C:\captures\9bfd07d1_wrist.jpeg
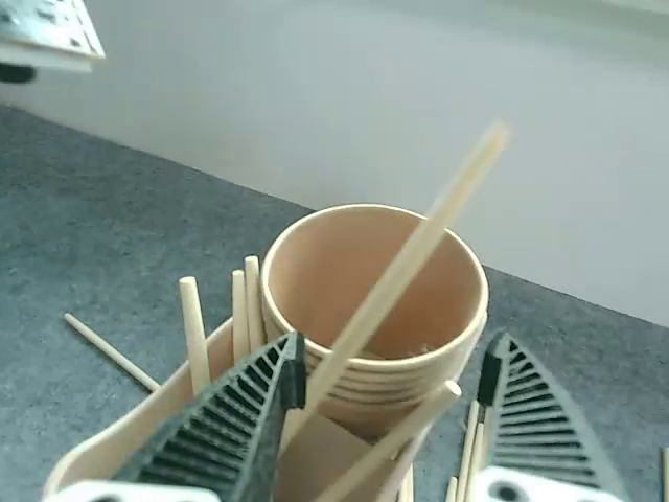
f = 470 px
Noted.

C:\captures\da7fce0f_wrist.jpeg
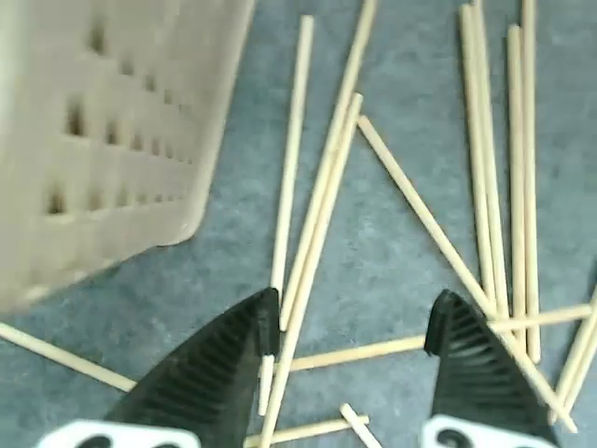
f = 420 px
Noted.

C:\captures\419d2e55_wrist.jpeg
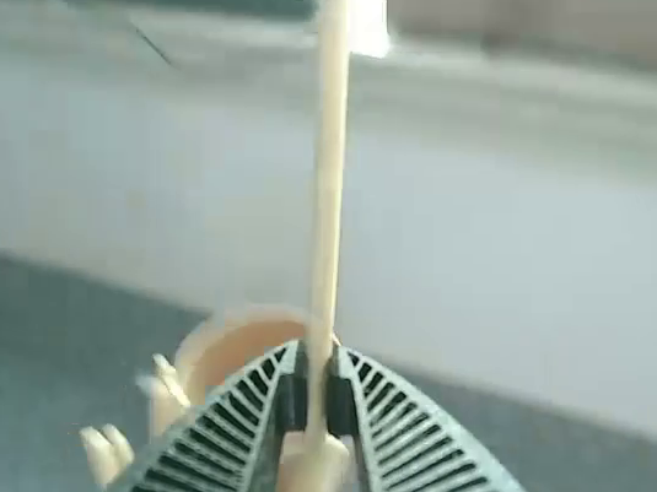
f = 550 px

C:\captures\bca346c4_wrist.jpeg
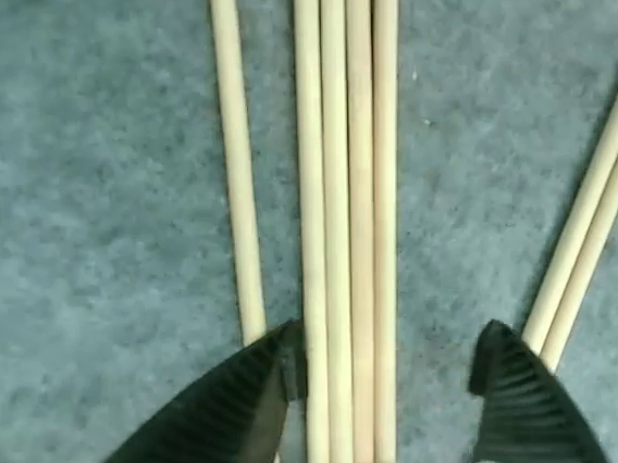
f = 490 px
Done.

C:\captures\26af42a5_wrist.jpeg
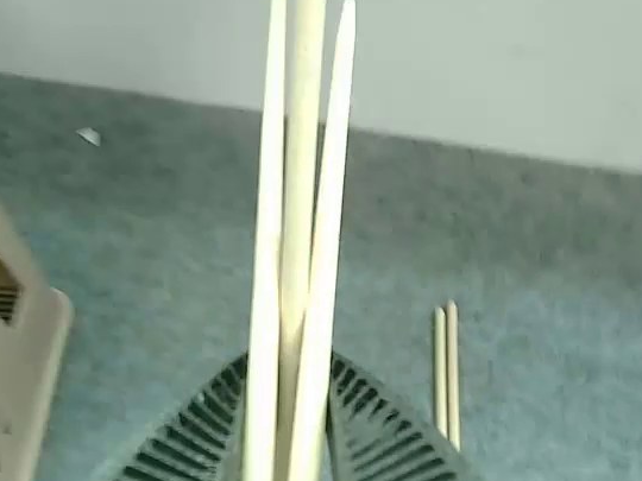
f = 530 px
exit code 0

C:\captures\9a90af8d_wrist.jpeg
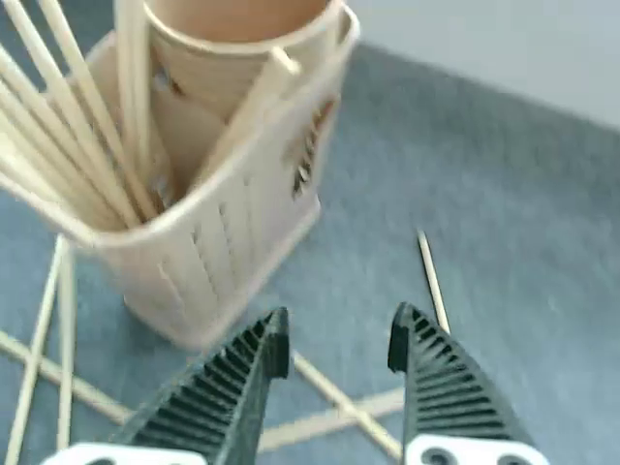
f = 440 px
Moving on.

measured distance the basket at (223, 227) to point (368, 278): 138 mm
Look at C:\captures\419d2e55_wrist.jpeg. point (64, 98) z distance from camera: 480 mm
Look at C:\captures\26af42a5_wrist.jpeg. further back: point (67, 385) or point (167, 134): point (167, 134)
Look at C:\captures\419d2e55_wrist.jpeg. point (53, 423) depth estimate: 437 mm
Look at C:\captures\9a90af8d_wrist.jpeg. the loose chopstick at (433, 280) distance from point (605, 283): 132 mm
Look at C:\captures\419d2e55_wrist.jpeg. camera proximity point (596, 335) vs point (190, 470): point (190, 470)
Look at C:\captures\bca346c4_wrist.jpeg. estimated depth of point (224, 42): 111 mm
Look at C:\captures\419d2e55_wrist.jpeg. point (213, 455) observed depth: 92 mm
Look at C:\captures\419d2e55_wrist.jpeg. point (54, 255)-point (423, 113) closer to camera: point (423, 113)
